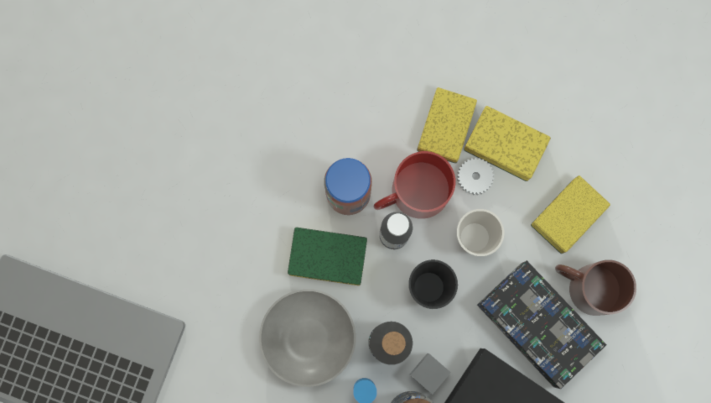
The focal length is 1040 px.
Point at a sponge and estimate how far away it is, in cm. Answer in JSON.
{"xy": [507, 143], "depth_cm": 158.4}
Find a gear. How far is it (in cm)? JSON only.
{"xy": [482, 174], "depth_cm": 160.1}
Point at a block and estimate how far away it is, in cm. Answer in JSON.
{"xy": [430, 373], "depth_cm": 153.3}
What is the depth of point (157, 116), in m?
1.626
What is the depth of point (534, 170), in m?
1.580
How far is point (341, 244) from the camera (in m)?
1.567
